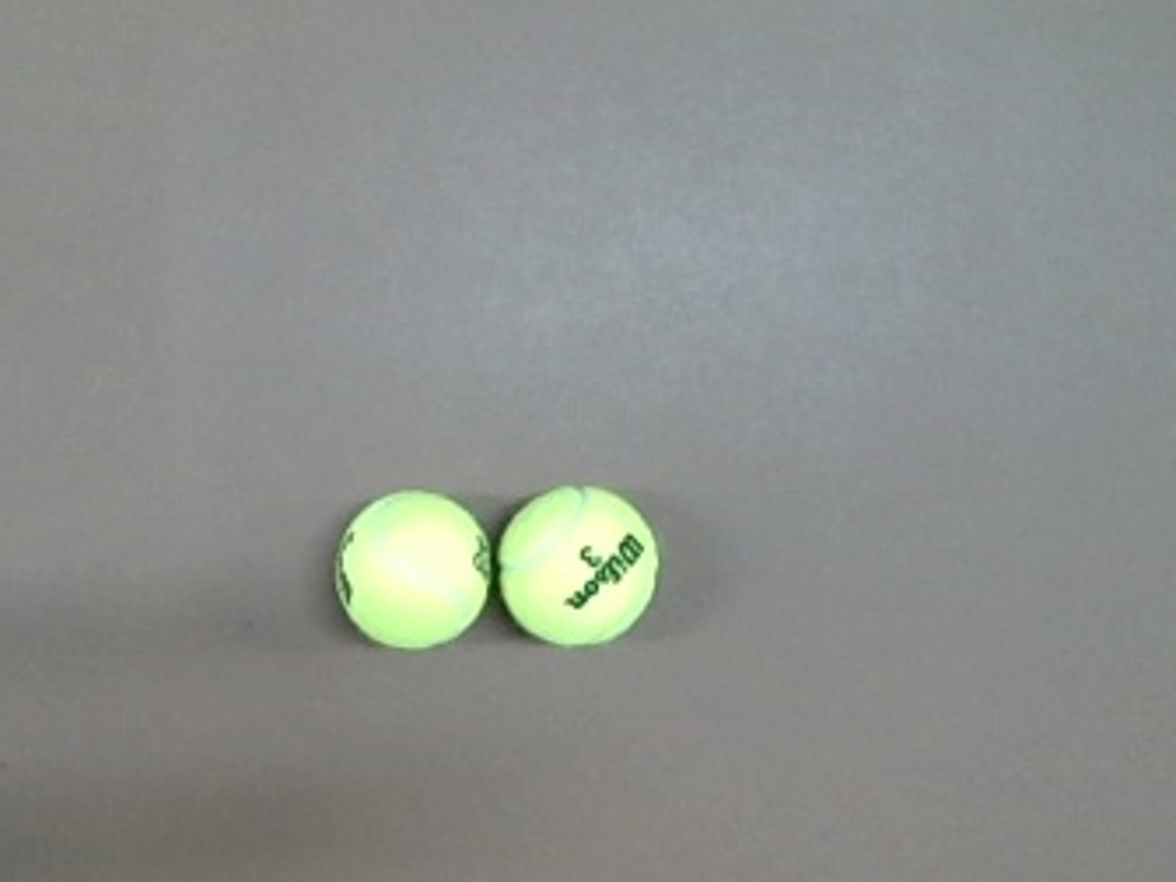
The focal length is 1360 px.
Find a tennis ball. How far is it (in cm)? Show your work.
Pixel: (411, 554)
Edges: (414, 491), (414, 649)
Apparent span = 649 − 491 = 158 px
True span ≈ 6.7 cm
Distance = focal length × true span / apparent span = 1360 × 6.7 / 158 = 57.7 cm
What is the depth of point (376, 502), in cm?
58.3
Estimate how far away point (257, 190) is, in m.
0.60
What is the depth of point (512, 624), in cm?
62.8
